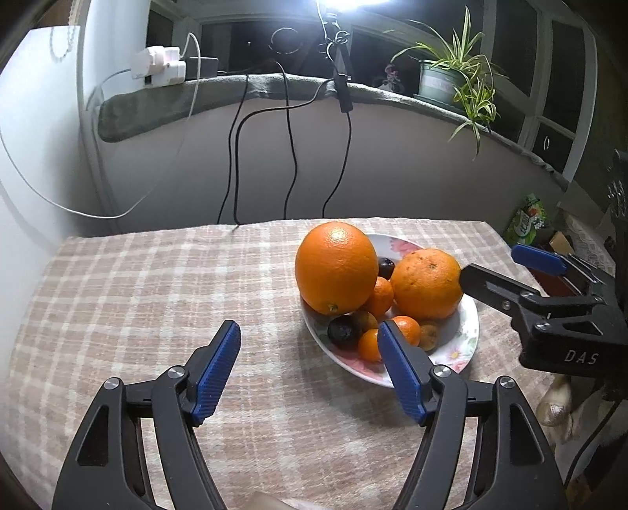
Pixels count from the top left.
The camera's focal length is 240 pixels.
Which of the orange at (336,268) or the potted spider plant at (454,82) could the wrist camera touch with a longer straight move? the potted spider plant
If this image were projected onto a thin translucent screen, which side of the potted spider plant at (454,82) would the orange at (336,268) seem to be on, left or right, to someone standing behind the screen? right
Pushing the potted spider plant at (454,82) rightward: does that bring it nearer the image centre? no
